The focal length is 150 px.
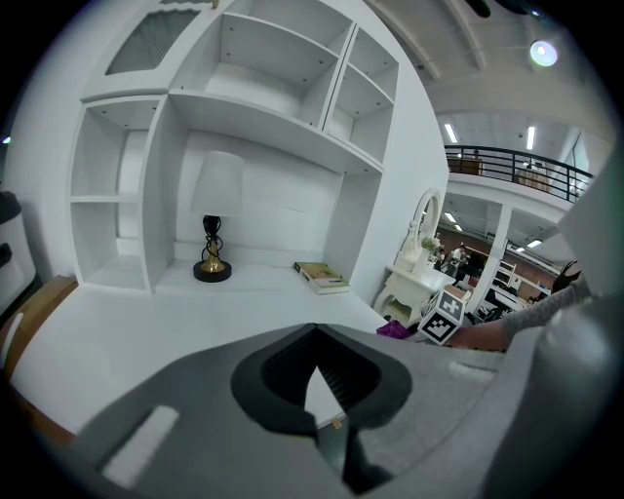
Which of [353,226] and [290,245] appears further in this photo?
[290,245]

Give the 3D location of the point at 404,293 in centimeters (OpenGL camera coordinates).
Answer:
(73.7, -34.9, -106.0)

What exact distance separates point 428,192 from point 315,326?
5.460 ft

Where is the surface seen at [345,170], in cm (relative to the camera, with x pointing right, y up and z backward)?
(14.3, 35.9, -59.5)

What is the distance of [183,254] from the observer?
0.463 m

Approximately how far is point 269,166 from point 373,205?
1.433 ft

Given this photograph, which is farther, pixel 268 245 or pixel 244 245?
pixel 268 245

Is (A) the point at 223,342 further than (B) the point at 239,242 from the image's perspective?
No

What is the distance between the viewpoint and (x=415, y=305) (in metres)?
0.964

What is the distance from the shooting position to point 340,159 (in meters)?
0.488

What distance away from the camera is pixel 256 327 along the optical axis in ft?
1.052

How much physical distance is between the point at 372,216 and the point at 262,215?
0.446 meters

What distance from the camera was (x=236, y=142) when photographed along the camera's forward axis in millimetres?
434

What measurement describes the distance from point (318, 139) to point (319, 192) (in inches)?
11.87

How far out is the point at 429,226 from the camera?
1.482 metres

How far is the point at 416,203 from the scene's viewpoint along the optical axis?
1.140 m

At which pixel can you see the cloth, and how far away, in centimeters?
(396,330), 33.0 centimeters

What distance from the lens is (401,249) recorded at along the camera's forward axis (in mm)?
1250
